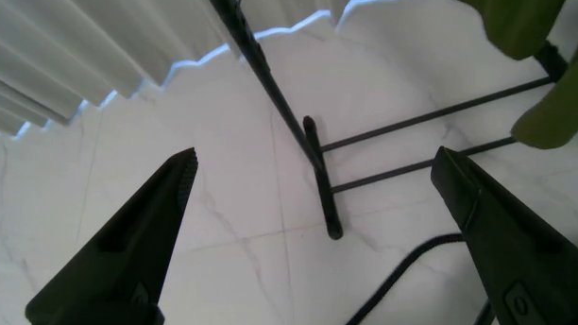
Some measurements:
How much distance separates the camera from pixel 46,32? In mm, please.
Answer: 1063 millimetres
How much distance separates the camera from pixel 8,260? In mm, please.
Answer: 1175 millimetres
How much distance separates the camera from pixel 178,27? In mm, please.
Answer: 1185 millimetres
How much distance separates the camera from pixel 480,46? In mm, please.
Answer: 960 millimetres
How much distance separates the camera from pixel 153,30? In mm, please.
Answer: 1187 millimetres
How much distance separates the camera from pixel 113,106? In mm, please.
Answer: 1396 millimetres
